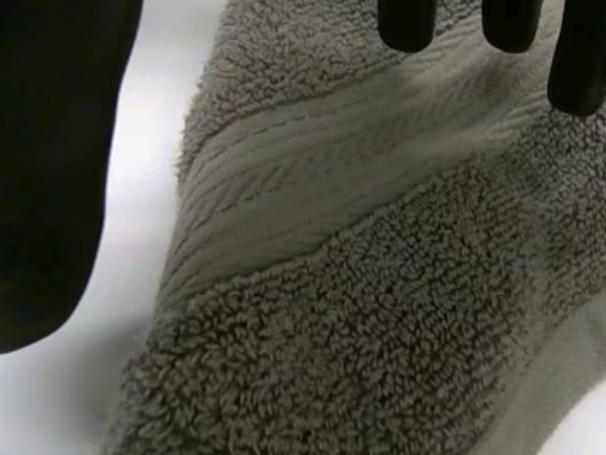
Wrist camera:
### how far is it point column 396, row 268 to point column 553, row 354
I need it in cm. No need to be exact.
About 5 cm

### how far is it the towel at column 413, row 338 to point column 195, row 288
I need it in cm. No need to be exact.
About 4 cm

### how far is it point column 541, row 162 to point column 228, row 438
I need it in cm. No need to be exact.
About 11 cm

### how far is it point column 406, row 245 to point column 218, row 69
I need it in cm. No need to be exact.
About 7 cm

